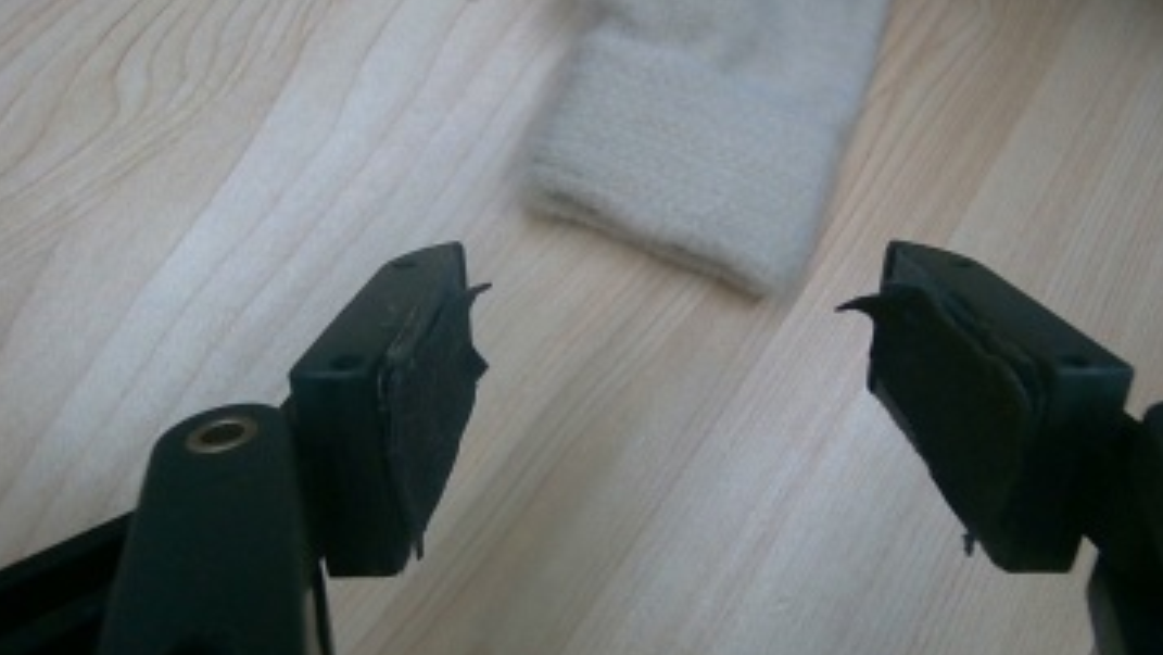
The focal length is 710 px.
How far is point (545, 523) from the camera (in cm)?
16.3
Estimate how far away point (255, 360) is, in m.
0.162
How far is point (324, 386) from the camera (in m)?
0.072
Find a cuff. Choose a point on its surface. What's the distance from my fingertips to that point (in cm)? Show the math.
Where the fingertips would meet: at (657, 275), depth ≈ 10.8 cm
Cuff: at (675, 174), depth ≈ 19.1 cm
Forward = object depth - fingertip depth = 19.1 - 10.8 = 8.3 cm
Right of the fingertips ≈ 0.9 cm
Down from the fingertips ≈ -3.1 cm
Distance = √(forward² + right² + down²) = √(8.3² + 0.9² + (-3.1)²) = 8.9 cm
